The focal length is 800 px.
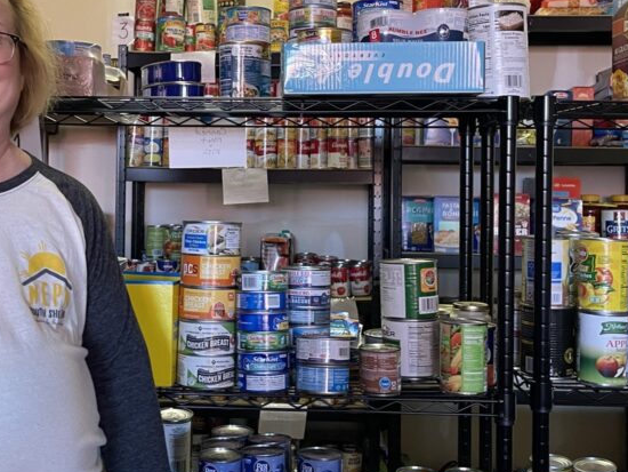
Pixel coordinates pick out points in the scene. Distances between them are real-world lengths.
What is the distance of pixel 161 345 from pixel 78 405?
37 cm

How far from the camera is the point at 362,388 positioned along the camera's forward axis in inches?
64.6

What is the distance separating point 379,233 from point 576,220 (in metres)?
0.75

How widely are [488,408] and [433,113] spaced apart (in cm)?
61

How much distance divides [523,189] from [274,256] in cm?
93

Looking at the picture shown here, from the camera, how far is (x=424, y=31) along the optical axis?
158 centimetres

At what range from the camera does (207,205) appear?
3194 mm

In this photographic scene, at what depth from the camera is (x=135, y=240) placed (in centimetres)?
300

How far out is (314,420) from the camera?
297 cm

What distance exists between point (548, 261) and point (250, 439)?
2.34ft

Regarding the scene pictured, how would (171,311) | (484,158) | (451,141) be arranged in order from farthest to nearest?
(451,141), (484,158), (171,311)

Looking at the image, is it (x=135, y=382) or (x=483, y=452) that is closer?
(x=135, y=382)

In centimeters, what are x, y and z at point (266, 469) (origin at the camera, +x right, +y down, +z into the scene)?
(-10, 46, 162)

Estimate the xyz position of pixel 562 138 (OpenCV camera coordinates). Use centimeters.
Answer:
(88, -35, 292)

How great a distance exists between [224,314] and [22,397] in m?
0.52

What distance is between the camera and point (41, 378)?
117 cm

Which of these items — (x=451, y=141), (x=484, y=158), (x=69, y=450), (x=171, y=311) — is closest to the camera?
(x=69, y=450)

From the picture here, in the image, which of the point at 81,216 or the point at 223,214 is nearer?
the point at 81,216

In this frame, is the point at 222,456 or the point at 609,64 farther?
the point at 609,64

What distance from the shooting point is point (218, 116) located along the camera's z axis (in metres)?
1.66

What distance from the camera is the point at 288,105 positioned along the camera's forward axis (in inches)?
62.2

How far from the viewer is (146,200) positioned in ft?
10.5

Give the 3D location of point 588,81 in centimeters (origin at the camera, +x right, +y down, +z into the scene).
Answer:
(108, -61, 322)
